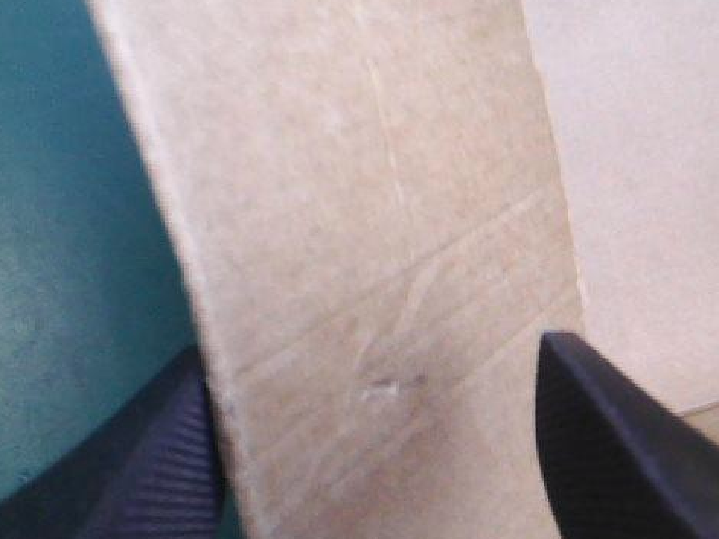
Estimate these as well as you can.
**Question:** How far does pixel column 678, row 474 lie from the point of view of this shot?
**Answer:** 3.1 in

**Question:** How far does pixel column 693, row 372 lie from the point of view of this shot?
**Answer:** 8.8 in

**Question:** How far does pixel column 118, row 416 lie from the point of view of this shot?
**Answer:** 3.8 in

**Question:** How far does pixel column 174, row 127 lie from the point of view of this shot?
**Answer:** 4.0 in

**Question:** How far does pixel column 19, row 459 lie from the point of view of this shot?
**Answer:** 8.7 in

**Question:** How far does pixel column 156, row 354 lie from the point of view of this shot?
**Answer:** 8.5 in

